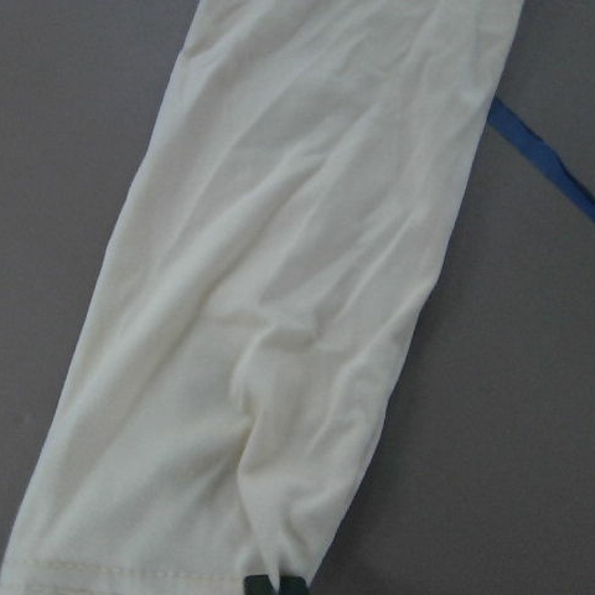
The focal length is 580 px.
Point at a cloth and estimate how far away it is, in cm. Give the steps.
Pixel: (274, 257)
Edges: (108, 246), (407, 346)
Apparent size = √((407 - 108)² + (346 - 246)²) = 315 px
Physical size ≈ 10.3 cm
Depth = focal length × physical size / apparent size = 580 × 10.3 / 315 = 19.0 cm
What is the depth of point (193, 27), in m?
0.221
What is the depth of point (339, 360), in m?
0.179
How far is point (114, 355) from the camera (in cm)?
18.3
